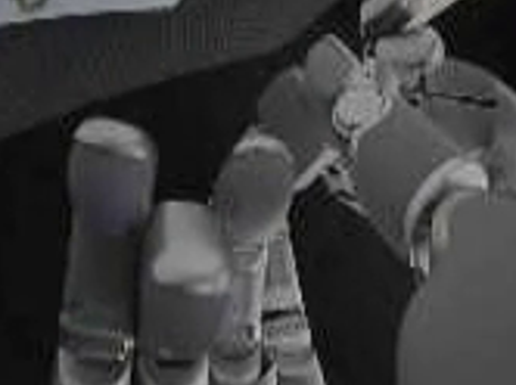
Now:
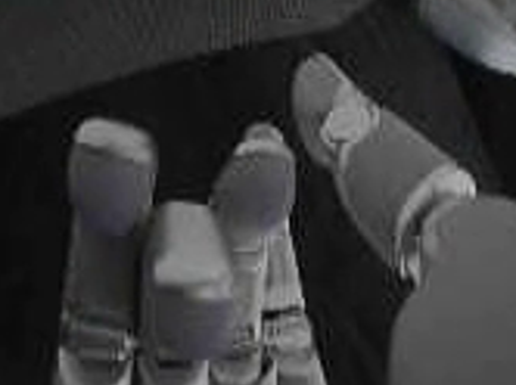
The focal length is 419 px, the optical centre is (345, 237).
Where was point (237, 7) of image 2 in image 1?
[158, 39]
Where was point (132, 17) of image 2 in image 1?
[33, 62]
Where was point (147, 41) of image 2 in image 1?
[58, 85]
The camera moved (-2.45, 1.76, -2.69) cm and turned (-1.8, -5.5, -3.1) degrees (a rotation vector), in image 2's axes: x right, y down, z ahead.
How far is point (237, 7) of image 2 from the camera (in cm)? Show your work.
Match in image 1: (158, 39)
Lens distortion: too large to triangulate
Estimated depth ≈ 39.2 cm
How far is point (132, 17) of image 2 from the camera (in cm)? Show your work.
Match in image 1: (33, 62)
Lens distortion: too large to triangulate
Estimated depth ≈ 26.7 cm
